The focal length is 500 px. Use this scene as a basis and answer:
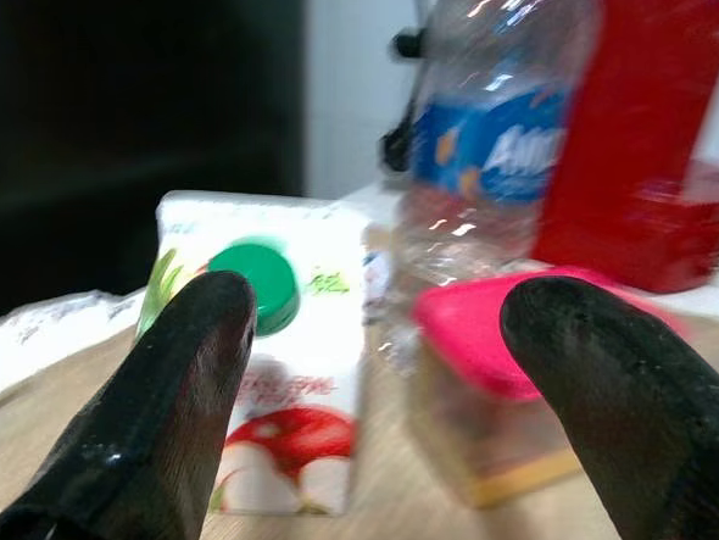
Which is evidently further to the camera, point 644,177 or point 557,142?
point 644,177

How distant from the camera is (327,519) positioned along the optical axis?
173mm

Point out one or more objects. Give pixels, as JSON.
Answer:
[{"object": "pink-lidded tub", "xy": [514, 376]}]

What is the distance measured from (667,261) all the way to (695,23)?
0.482 feet

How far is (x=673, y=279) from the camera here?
1.122 feet

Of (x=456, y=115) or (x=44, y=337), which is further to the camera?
(x=44, y=337)

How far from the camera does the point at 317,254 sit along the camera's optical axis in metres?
0.152

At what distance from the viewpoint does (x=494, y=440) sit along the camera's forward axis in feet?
0.550

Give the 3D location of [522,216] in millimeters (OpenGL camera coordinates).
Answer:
(62, 21, -189)

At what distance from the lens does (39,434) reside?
0.639 ft

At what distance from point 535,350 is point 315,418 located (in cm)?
8.1

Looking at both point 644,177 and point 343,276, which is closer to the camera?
point 343,276

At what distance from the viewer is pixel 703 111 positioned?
31.4 centimetres

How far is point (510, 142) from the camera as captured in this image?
174 millimetres

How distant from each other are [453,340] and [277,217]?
2.86 inches

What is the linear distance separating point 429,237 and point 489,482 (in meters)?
0.095

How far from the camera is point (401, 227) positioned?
21.1cm

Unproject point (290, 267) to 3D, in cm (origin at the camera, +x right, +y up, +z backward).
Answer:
(-2.0, 0.1, -14.4)
